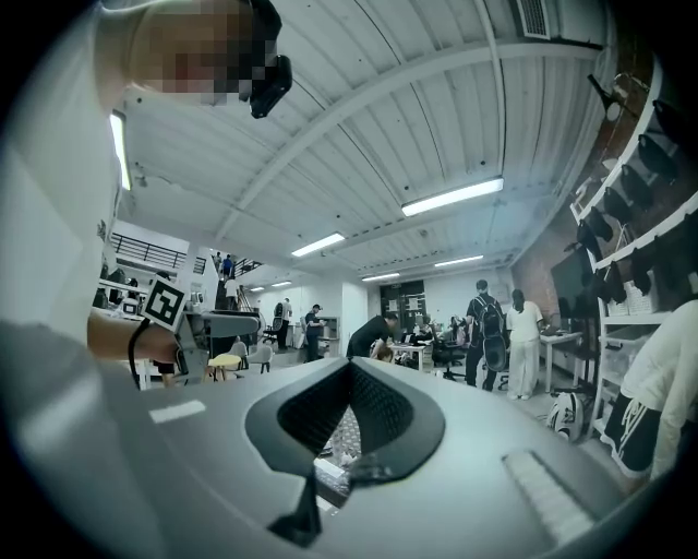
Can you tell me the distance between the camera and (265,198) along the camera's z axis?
204.4 cm

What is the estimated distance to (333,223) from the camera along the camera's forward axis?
2756 mm

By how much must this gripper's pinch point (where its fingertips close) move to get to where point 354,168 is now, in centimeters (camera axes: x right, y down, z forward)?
(3.7, -128.8, 156.3)

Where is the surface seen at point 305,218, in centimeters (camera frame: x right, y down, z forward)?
(-77.3, -98.3, 261.0)

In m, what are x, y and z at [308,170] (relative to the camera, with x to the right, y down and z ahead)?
(-0.509, -1.231, 1.673)

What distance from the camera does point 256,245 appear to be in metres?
3.47

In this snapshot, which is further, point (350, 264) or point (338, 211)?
point (350, 264)

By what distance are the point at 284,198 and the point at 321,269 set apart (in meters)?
3.10

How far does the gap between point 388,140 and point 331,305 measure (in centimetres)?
408.4

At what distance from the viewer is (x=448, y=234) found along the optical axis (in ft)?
9.82

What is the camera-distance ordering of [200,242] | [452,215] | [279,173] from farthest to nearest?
[200,242] > [452,215] > [279,173]

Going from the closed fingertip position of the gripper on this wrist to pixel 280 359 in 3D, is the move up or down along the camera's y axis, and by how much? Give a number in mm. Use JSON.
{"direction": "down", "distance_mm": 2041}

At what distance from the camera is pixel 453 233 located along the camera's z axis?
2.95m

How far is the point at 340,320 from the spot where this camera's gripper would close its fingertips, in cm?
440.7

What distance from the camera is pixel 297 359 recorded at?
4088 millimetres

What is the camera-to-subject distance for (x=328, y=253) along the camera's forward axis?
336.1cm

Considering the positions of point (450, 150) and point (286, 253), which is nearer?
point (450, 150)

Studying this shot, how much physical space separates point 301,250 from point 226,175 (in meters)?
1.64

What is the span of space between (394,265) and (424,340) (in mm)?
2223

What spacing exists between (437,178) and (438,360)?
281.2 cm

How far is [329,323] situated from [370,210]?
3273mm

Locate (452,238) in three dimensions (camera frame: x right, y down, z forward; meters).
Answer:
(2.125, -0.837, 3.159)

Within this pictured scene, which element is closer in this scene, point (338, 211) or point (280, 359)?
point (338, 211)

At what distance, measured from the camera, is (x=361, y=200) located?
86.67 inches

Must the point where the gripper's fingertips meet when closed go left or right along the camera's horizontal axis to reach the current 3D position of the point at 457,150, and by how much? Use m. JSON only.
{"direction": "right", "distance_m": 1.103}

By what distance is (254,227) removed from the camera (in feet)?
9.03

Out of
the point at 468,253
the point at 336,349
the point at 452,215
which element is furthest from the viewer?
the point at 336,349
